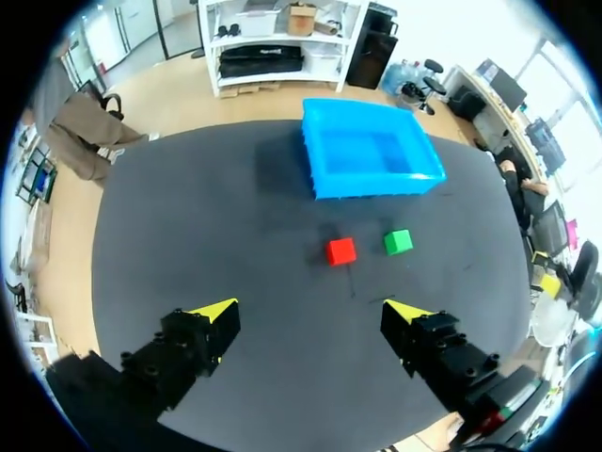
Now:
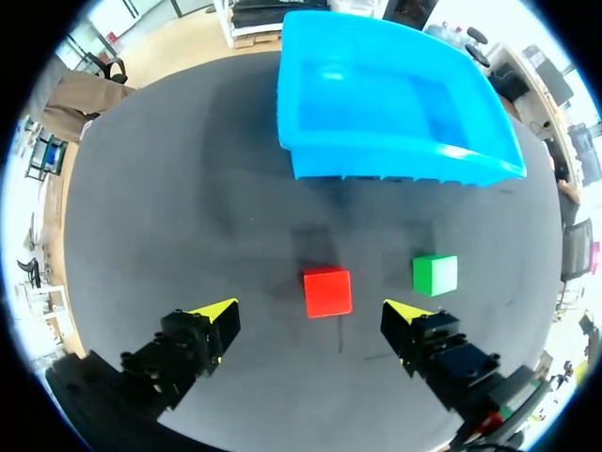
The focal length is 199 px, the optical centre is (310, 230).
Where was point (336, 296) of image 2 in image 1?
[347, 251]
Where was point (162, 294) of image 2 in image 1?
[231, 276]
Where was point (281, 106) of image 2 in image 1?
[317, 164]
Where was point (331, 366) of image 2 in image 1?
[351, 308]
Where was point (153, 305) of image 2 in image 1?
[221, 286]
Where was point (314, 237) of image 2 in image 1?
[329, 230]
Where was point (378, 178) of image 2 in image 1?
[358, 197]
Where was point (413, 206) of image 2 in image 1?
[379, 210]
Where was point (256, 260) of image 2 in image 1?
[299, 244]
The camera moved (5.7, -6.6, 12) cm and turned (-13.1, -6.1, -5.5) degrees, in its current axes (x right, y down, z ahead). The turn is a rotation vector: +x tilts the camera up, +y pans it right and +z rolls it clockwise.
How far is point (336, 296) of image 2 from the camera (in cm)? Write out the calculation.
Match in image 1: (347, 251)
Lens distortion: small
Without the rotation = (347, 251) rotated by (13.1, 6.1, 5.5) degrees = (369, 210)
Parallax in y = 210 − 296 = -86 px
Pixels from centre = 210 − 230 = -20 px
Depth = (focal length × move down − pixels from centre × move ahead) ÷ parallax = (199 × (-6.6) − (-20) × 12) ÷ (-86) = (-1313.4 − (-240)) ÷ (-86) = -1073.4 ÷ (-86) = 12.5 cm
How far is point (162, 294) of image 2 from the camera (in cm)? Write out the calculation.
Match in image 1: (231, 276)
Lens distortion: too large to triangulate
Depth by eye ≈ 13.9 cm
